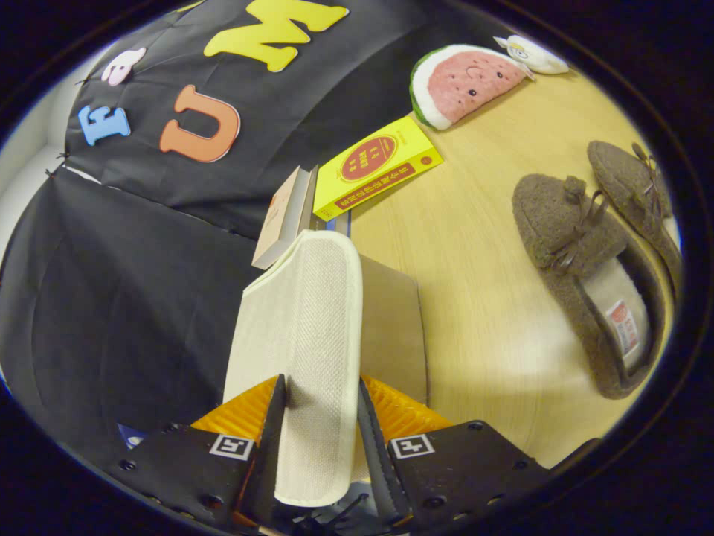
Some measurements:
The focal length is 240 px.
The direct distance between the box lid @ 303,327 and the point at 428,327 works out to 17cm.
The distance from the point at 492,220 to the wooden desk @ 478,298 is 11cm.
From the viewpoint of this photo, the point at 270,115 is 55cm away.
